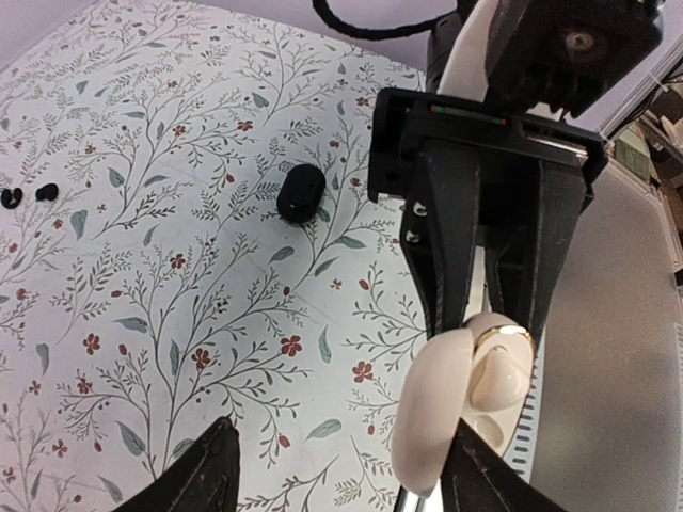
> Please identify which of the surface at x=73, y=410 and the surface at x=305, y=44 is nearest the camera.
surface at x=73, y=410
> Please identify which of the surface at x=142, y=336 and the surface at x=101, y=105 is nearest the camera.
surface at x=142, y=336
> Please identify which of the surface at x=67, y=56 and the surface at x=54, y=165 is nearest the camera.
surface at x=54, y=165
